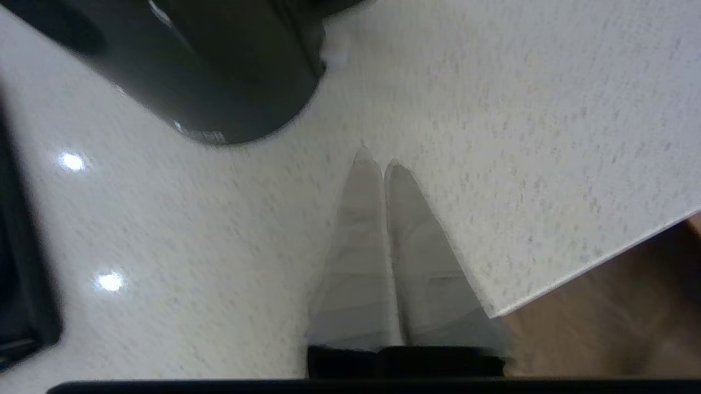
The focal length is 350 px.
The spot at (239, 104) has a depth from the camera of 8 inches.
In camera coordinates, the spot at (90, 179) has a depth of 9 inches.
The z-distance from the camera to the spot at (203, 140) is 9 inches.
By my estimate, the spot at (658, 94) is 8 inches from the camera.
Looking through the camera, the spot at (308, 118) is about 9 inches away.
The distance of the spot at (90, 179) from the spot at (328, 154) is about 6 inches.
The spot at (328, 154) is at a depth of 9 inches.
